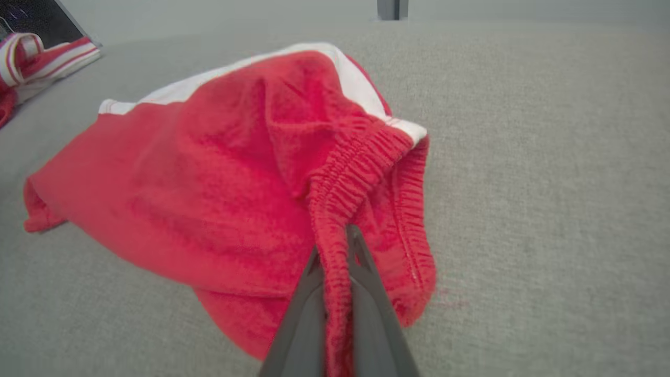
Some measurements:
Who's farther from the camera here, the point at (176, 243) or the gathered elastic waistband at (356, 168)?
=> The point at (176, 243) is deeper.
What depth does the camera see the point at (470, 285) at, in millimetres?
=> 120 millimetres from the camera.
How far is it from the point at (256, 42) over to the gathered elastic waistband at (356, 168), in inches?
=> Just about 11 inches.
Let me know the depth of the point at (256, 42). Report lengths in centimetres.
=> Close to 30 centimetres.
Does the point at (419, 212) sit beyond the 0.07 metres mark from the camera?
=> yes
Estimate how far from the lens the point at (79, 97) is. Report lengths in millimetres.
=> Maybe 300 millimetres.
